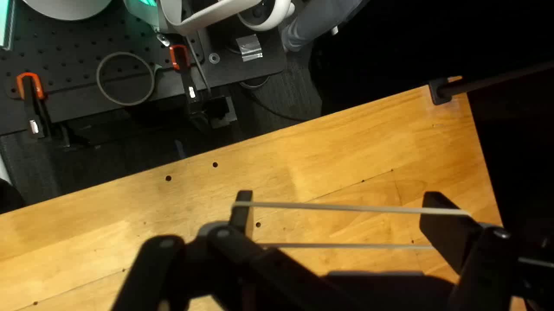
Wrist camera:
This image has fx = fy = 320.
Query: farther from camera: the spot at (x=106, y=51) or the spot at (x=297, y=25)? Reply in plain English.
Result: In terms of distance to the camera, between the spot at (x=106, y=51) and the spot at (x=297, y=25) the larger belongs to the spot at (x=297, y=25).
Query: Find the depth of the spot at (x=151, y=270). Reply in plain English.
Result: The estimated depth of the spot at (x=151, y=270) from the camera is 3.7 inches.
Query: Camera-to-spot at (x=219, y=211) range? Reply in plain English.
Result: Seen from the camera, the spot at (x=219, y=211) lies at a depth of 21.8 inches.
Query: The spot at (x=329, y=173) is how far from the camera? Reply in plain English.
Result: From the lens, the spot at (x=329, y=173) is about 23.8 inches away.
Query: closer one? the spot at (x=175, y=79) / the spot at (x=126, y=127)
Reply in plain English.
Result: For the spot at (x=175, y=79) versus the spot at (x=126, y=127), closer to the camera is the spot at (x=175, y=79).
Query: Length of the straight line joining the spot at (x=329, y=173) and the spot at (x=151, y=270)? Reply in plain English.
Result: The distance of the spot at (x=329, y=173) from the spot at (x=151, y=270) is about 20.8 inches.
